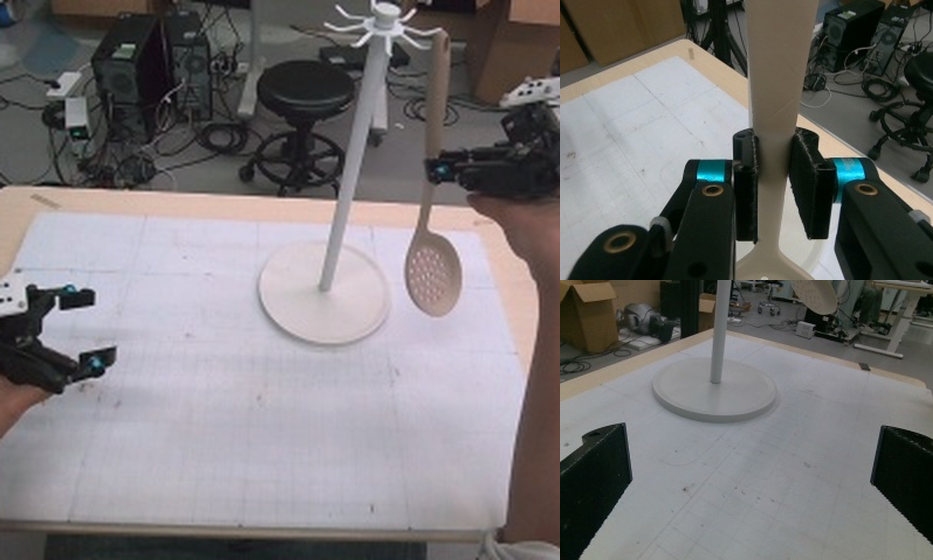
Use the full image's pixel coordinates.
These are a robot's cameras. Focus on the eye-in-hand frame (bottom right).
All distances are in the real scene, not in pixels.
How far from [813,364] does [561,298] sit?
207.3 cm

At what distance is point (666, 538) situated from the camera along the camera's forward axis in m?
0.209

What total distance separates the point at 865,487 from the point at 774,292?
195.24 inches

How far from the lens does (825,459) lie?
328 millimetres

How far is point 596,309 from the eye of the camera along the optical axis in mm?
1945

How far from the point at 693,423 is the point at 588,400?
0.536 ft

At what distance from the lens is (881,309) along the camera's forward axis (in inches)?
153.91

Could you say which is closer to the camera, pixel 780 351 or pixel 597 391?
pixel 597 391

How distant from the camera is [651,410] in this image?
0.360m

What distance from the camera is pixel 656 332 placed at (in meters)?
2.555

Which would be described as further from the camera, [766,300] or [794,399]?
[766,300]

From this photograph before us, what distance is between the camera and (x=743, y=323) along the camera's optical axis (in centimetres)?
357.9

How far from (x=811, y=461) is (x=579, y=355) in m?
2.327

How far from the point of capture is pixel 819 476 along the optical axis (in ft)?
0.983

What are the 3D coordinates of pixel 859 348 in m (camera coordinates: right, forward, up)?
(1.401, 3.288, 0.900)

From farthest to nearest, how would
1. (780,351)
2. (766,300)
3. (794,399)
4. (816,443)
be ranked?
(766,300) → (780,351) → (794,399) → (816,443)

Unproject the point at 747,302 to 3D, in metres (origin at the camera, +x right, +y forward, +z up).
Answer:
(0.001, 4.021, 1.860)
